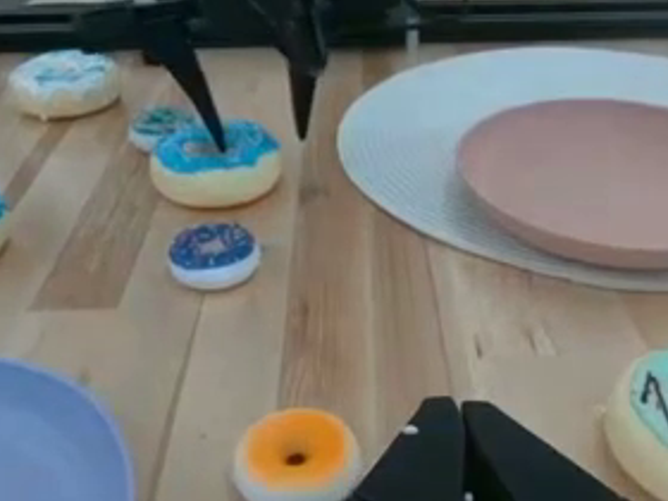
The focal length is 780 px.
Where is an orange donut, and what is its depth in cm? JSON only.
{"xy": [299, 449], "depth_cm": 30.2}
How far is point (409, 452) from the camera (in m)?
0.087
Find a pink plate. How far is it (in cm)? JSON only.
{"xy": [616, 182], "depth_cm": 48.6}
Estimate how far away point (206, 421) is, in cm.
33.5
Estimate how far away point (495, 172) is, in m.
0.493
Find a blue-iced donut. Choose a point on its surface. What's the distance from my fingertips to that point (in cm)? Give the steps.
Where the fingertips would meet: at (458, 429), depth ≈ 10.9 cm
Blue-iced donut: at (203, 175), depth ≈ 46.5 cm
Forward = object depth - fingertip depth = 46.5 - 10.9 = 35.6 cm
Right of the fingertips ≈ -11.8 cm
Down from the fingertips ≈ -9.1 cm
Straight-line distance = sqrt(forward^2 + right^2 + down^2) = sqrt(35.6^2 + (-11.8)^2 + (-9.1)^2) = 38.6 cm
